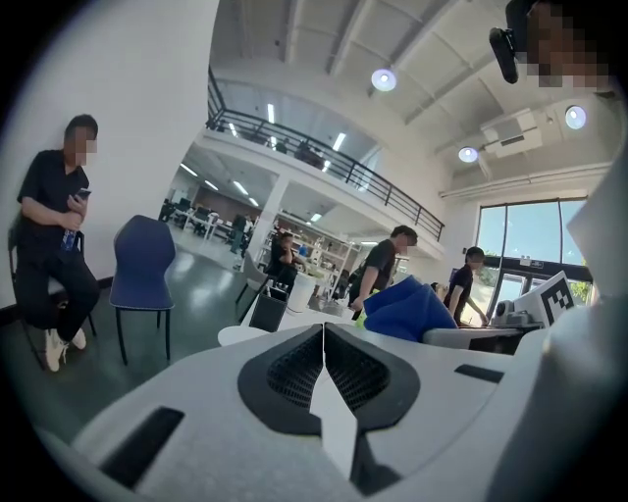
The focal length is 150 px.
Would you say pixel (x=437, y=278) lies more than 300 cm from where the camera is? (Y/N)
Y.
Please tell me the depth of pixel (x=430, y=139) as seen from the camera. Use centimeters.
Roughly 363.3 cm.
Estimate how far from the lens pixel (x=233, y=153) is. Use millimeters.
Roughly 2786 mm.
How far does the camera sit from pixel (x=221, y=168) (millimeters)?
Roughly 3953 mm.
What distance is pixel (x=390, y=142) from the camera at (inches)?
Roughly 149.8 in.
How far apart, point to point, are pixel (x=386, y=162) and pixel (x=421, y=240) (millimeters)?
Roughly 2636 mm.
